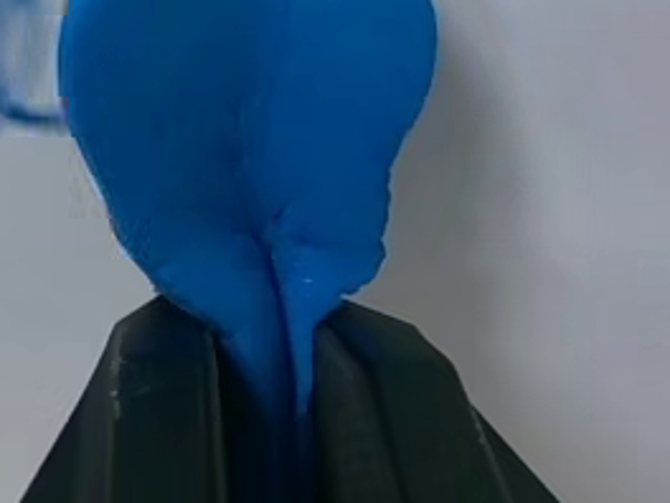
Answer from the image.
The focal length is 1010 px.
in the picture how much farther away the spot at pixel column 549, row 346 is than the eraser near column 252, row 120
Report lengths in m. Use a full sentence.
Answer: Along the viewing axis, the spot at pixel column 549, row 346 lies beyond the eraser near column 252, row 120 by 0.037 metres.
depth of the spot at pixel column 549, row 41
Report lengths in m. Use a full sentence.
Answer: In this image, the depth of the spot at pixel column 549, row 41 is roughly 0.104 metres.
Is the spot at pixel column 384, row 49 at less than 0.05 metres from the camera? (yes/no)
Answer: No.
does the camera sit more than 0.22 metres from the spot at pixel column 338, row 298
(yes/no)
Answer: No.
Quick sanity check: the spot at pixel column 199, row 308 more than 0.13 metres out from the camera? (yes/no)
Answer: No.
